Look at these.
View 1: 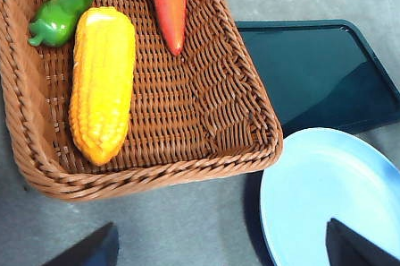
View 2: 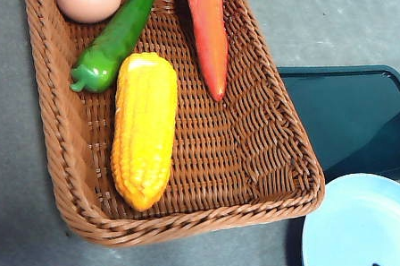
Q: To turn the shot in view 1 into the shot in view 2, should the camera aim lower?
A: No.
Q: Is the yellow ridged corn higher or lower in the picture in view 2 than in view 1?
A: Lower.
